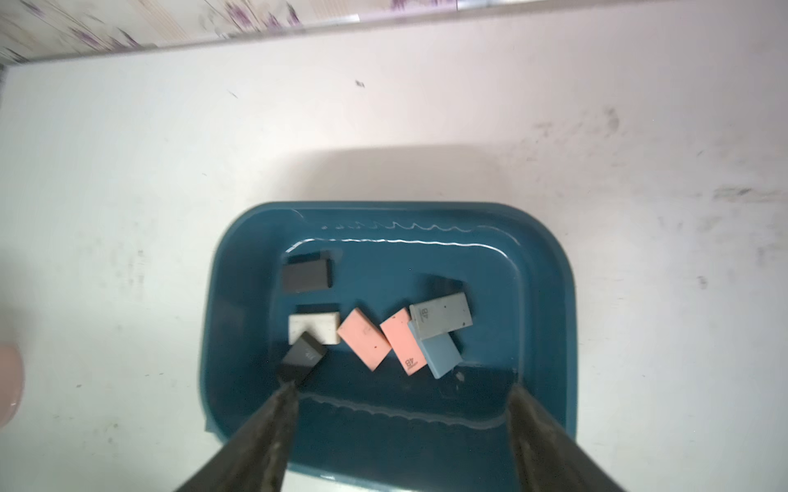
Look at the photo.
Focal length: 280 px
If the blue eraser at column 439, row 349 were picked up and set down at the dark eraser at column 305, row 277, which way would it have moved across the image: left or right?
left

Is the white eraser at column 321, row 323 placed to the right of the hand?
no

